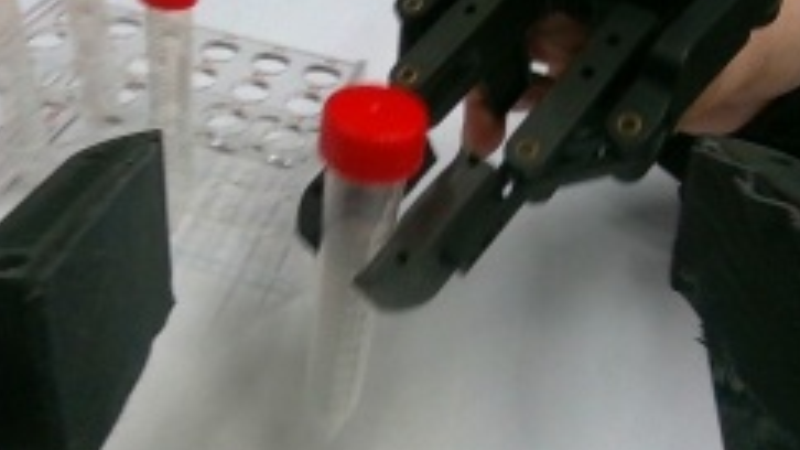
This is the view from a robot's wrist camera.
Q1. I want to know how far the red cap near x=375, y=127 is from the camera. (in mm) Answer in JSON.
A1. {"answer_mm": 140}

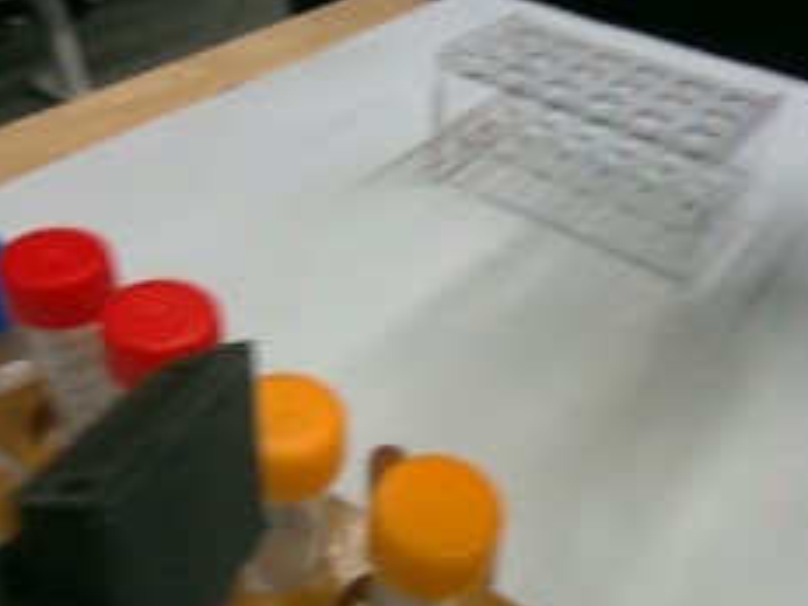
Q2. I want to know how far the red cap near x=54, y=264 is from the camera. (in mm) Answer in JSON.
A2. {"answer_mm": 144}

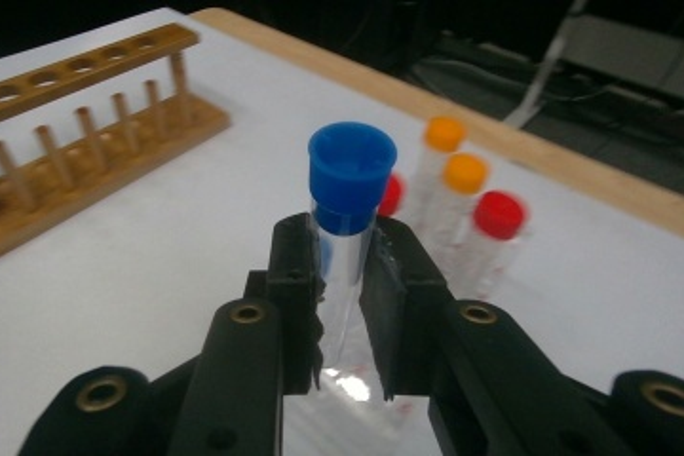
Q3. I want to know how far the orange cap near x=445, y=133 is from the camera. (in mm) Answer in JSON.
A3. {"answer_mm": 219}

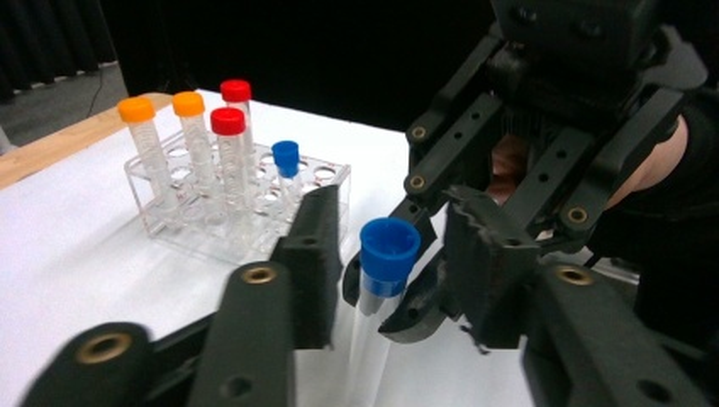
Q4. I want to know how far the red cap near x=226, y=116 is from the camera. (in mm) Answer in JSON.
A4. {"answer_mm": 228}

